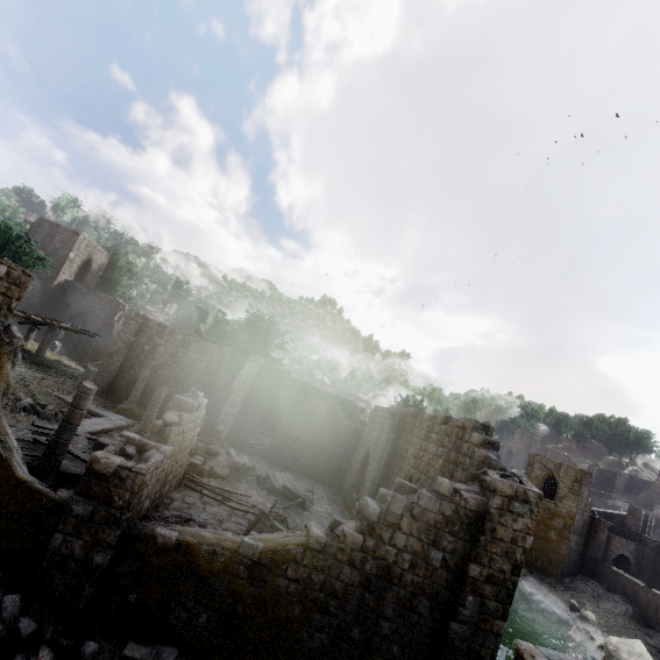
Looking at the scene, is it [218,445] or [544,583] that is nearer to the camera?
[218,445]

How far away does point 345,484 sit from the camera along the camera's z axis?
26.1 metres

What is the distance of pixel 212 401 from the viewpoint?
3761cm

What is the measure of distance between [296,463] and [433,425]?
15.8 m

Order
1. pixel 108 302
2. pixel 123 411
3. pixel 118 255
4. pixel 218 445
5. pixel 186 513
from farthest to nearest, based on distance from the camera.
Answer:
1. pixel 118 255
2. pixel 108 302
3. pixel 123 411
4. pixel 218 445
5. pixel 186 513

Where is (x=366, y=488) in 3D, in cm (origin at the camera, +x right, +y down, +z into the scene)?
(189, 838, 1944)

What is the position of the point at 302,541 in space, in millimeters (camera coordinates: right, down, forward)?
(-721, 5474, 9467)

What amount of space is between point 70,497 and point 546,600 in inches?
1628

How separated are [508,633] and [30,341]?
42.2 metres

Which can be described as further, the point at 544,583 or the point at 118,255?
the point at 118,255

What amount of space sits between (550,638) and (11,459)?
37770mm

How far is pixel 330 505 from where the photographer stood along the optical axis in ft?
74.6

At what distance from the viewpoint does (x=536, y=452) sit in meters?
78.9

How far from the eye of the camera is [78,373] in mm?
29833

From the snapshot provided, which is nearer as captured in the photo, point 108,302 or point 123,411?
point 123,411

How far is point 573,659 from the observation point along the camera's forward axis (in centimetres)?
605

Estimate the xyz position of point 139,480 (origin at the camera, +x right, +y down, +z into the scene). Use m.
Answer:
(-4.54, 3.60, 8.77)

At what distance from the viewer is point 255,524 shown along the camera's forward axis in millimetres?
13571

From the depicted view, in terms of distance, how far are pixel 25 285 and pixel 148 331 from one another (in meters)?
19.2

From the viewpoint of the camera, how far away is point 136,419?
2511 centimetres

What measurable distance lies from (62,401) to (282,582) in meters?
19.4

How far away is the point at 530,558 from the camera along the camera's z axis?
129ft

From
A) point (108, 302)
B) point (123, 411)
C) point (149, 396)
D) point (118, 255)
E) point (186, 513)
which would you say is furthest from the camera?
point (118, 255)
